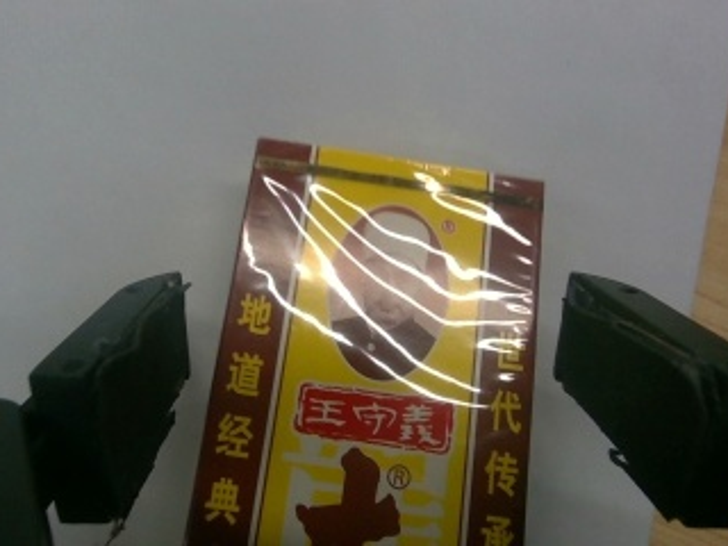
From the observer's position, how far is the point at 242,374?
0.288 feet

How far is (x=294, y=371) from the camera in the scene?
3.49 inches

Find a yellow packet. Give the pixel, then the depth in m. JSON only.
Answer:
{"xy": [394, 376], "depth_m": 0.090}

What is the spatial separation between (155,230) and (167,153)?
0.79 inches

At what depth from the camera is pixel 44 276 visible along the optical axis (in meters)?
0.110

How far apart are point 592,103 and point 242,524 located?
13.0cm

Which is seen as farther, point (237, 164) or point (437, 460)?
point (237, 164)

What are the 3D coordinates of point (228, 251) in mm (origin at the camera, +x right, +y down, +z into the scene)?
(-33, -5, 116)

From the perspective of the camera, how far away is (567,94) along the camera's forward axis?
0.134 metres

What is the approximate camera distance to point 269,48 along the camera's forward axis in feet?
0.420

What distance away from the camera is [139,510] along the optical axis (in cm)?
10.4

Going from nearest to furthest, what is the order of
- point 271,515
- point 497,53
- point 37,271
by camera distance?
point 271,515, point 37,271, point 497,53

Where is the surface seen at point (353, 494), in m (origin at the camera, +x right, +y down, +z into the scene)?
(-0.002, 0.039, 0.086)

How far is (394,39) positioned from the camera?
13.2 cm

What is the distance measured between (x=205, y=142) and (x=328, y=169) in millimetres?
43

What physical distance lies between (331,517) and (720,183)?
13.0 cm

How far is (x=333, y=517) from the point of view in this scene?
0.278 feet

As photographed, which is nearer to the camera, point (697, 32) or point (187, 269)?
point (187, 269)
